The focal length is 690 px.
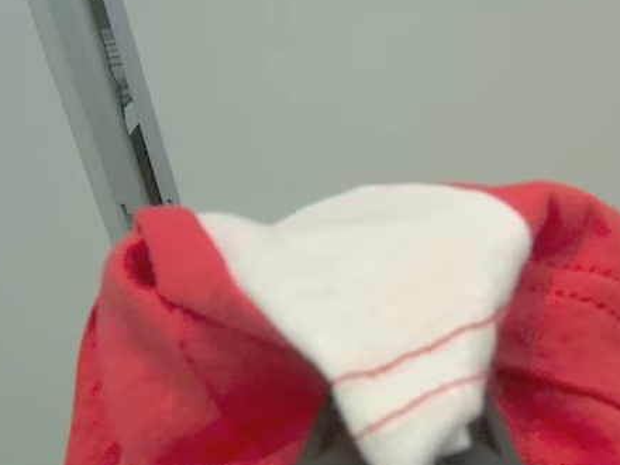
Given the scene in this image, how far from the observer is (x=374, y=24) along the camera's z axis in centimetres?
51.5

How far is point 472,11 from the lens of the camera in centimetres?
48.2

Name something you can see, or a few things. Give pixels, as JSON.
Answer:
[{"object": "garment", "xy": [386, 298]}]

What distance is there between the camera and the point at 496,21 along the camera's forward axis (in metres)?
0.48

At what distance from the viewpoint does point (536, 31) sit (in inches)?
18.39

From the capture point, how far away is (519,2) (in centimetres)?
46.6
